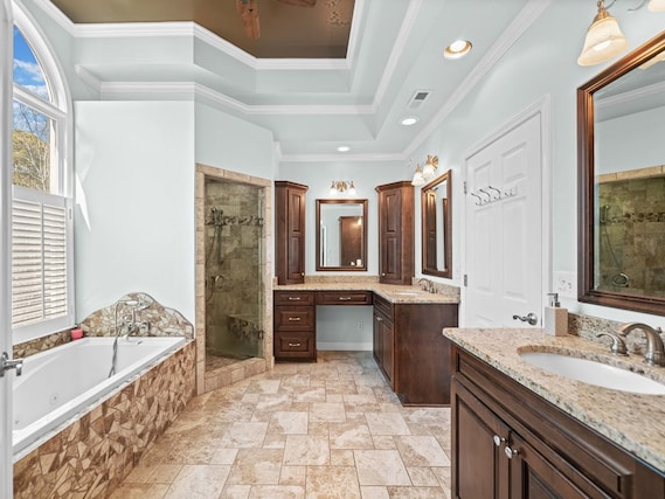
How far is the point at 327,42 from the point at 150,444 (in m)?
3.40

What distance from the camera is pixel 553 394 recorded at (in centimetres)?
91

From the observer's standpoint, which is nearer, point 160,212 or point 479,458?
point 479,458

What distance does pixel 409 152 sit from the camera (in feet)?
13.5

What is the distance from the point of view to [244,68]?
297 cm

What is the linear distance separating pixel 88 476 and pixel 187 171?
87.4 inches

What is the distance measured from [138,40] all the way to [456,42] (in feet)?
8.39

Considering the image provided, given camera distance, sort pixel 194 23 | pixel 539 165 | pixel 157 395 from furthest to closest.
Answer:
pixel 194 23, pixel 157 395, pixel 539 165

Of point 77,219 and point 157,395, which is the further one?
point 77,219

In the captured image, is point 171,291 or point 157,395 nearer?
point 157,395

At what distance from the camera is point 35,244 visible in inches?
90.6

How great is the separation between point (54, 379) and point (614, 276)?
346 centimetres

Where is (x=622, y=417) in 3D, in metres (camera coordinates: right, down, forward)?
(0.66, 0.39, 0.77)

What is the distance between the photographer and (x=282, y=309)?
3.61m

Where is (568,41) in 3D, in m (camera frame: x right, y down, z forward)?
(1.12, -1.00, 1.59)

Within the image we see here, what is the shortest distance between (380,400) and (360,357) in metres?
1.20

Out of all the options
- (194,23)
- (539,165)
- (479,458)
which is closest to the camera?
(479,458)

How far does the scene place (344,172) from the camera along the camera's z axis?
4.35 m

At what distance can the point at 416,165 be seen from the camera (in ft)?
12.8

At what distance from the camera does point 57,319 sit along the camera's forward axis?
2.50 metres

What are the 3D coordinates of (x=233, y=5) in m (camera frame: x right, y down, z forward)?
(-0.77, -1.87, 2.41)

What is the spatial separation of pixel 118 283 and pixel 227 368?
1.28 meters

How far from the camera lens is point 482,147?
2.37 metres
